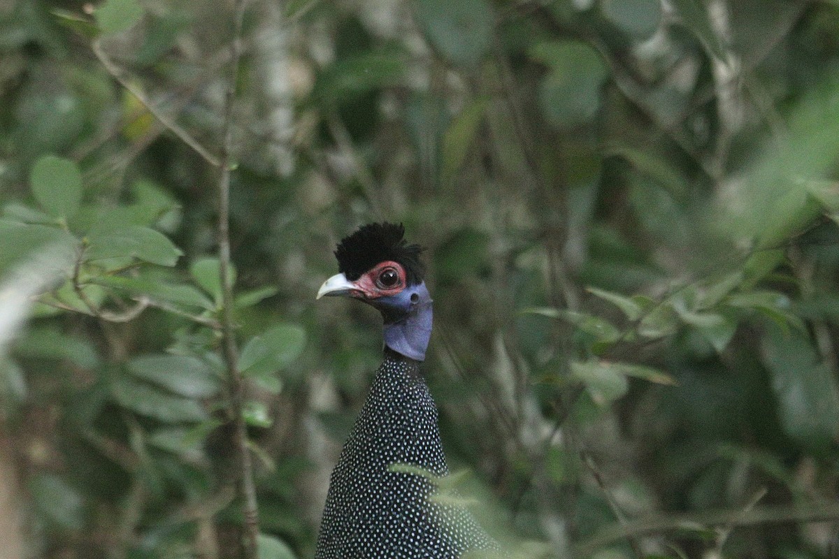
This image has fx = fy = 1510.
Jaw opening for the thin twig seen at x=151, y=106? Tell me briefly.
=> I'd say 0.5 cm.
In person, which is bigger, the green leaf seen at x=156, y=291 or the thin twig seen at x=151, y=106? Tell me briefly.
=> Going with the thin twig.
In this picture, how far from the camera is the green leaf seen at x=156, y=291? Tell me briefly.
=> Its depth is about 91.1 cm.
